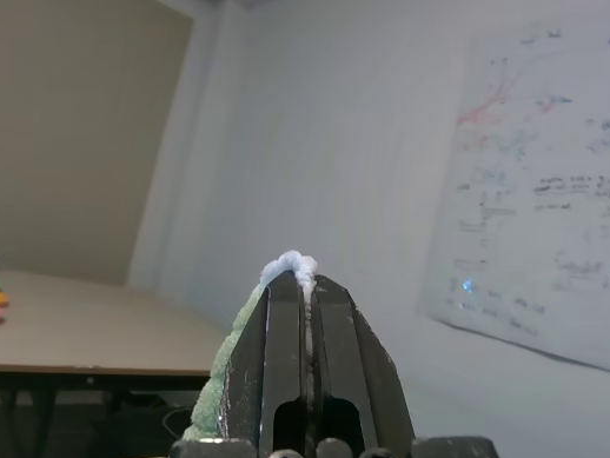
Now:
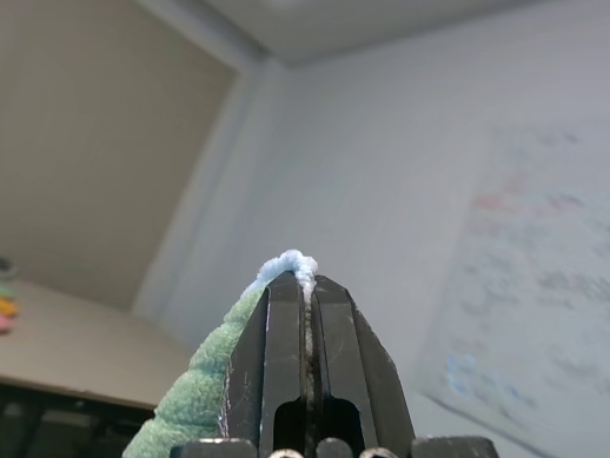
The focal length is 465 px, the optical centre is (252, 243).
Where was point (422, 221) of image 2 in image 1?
[408, 147]
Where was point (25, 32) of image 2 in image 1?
out of view
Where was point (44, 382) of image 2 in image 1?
[49, 364]
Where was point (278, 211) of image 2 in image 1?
[259, 160]
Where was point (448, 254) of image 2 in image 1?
[439, 176]
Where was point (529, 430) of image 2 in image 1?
[540, 337]
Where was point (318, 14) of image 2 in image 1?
out of view
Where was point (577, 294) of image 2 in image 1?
[575, 196]
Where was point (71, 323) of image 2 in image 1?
[66, 303]
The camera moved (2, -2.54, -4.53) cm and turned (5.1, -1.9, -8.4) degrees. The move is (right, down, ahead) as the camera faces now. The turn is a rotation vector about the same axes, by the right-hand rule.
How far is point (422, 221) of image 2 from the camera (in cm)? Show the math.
Same point in image 1: (408, 147)
Lens distortion: small
Without the rotation = (408, 147) rotated by (-5.1, 1.9, 8.4) degrees = (433, 213)
Shift in x = 433 − 422 = 11 px
Pixels from centre = 433 − 252 = 181 px
Depth = (focal length × move right − pixels from centre × move ahead) ÷ shift = (465 × 2 − 181 × (-4.53)) ÷ 11 = (930 − (-819.93)) ÷ 11 = 1749.93 ÷ 11 = 159.1 cm
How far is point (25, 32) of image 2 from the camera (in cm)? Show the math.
Same point in image 1: out of view, so can't triangulate
Estimated depth ≈ 194.5 cm
